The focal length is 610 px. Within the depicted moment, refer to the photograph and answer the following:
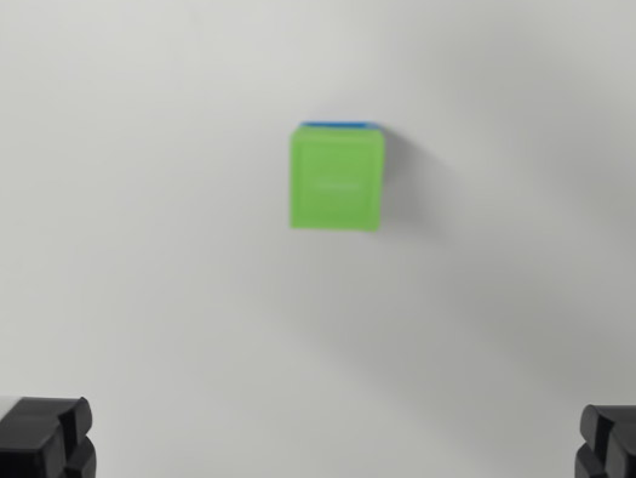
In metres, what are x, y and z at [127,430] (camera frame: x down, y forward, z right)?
(0.162, 0.528, -0.161)

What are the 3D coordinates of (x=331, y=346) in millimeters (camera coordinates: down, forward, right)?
(88, 500, 11)

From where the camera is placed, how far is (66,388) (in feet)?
1.71

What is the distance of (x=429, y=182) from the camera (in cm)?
46.4

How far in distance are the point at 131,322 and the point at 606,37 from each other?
41.8 cm

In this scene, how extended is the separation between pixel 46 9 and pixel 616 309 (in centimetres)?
48.1

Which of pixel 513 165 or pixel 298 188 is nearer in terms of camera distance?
pixel 298 188

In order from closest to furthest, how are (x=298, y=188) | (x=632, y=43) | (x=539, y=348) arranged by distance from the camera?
(x=298, y=188) → (x=632, y=43) → (x=539, y=348)

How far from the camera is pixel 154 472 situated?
0.54 metres

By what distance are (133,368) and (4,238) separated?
142 mm

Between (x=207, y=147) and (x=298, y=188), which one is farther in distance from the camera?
(x=207, y=147)

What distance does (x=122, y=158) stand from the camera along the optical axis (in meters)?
0.47

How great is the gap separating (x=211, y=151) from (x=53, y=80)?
120 mm

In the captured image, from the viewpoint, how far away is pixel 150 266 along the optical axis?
0.49m

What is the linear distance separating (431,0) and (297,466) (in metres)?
0.39

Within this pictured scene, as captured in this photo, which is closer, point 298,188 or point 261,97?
point 298,188

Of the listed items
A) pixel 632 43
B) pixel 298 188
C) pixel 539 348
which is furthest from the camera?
pixel 539 348

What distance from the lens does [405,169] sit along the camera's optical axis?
46.2 centimetres

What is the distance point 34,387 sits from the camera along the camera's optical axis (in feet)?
1.71

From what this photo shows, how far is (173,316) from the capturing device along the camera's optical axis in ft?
1.64

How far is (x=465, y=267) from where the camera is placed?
1.570ft

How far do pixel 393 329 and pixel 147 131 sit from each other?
0.798 ft

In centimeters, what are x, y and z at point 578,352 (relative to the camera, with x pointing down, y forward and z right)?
(9.3, 49.2, 21.3)
